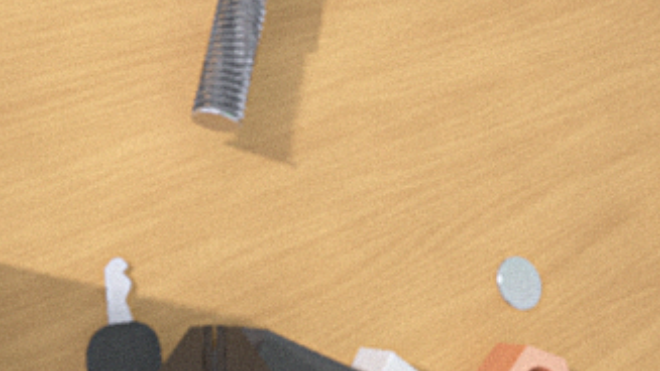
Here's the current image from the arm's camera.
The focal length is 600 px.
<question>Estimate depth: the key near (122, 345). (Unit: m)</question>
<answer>~0.199 m.</answer>
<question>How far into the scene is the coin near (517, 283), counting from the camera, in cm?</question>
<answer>~28.6 cm.</answer>
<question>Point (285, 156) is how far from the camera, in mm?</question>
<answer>~246 mm.</answer>
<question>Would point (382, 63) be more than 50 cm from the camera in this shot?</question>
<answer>No.</answer>
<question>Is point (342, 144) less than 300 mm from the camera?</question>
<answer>Yes.</answer>
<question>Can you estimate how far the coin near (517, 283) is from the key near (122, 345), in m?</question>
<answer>~0.174 m.</answer>
